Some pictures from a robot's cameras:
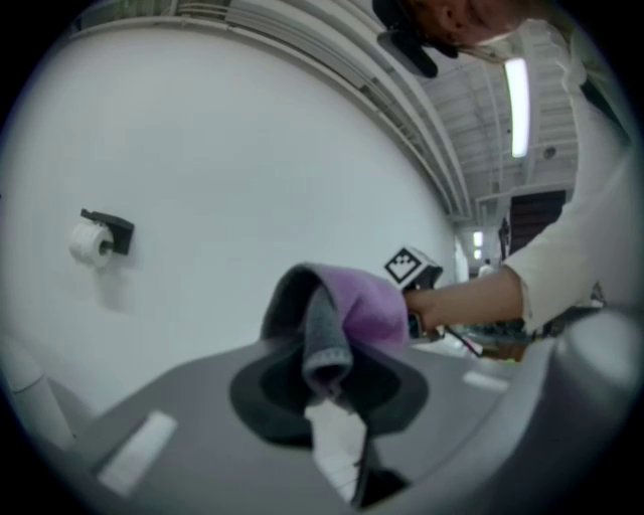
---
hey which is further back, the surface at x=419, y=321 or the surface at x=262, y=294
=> the surface at x=262, y=294
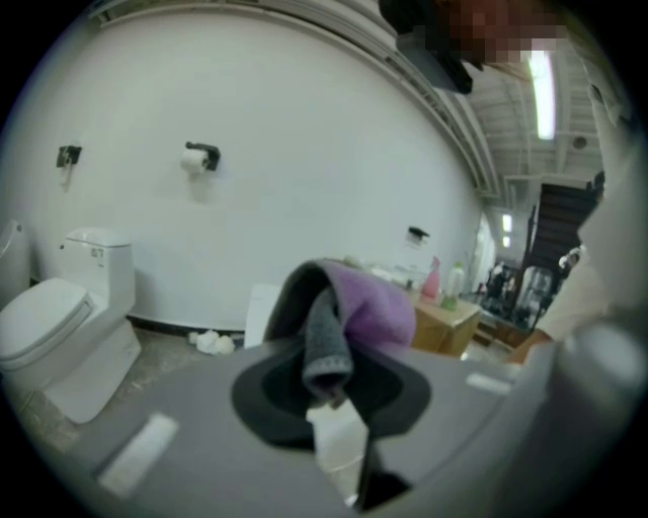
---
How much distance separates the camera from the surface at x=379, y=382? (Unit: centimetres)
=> 6.3 cm
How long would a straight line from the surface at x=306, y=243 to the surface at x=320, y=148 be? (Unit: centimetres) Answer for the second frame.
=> 61.8 cm
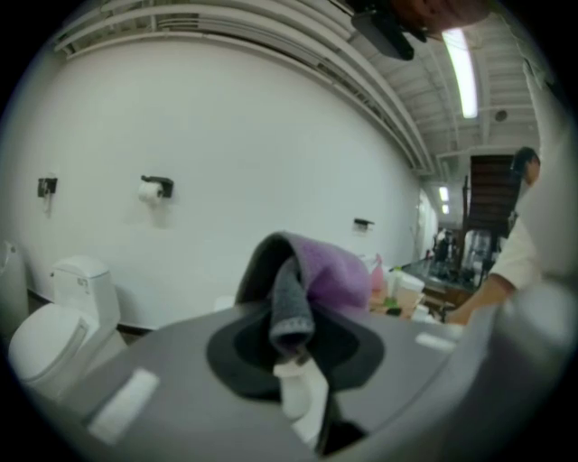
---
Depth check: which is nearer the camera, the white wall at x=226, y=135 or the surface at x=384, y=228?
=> the white wall at x=226, y=135
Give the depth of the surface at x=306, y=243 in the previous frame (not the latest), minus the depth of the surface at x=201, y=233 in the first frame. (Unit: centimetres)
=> 53.6 cm
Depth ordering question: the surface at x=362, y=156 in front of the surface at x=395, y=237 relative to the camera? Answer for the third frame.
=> yes
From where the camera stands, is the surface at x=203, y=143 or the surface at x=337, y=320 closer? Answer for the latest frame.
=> the surface at x=337, y=320
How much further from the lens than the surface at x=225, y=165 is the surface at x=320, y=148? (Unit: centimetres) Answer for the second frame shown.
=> 18.9 cm
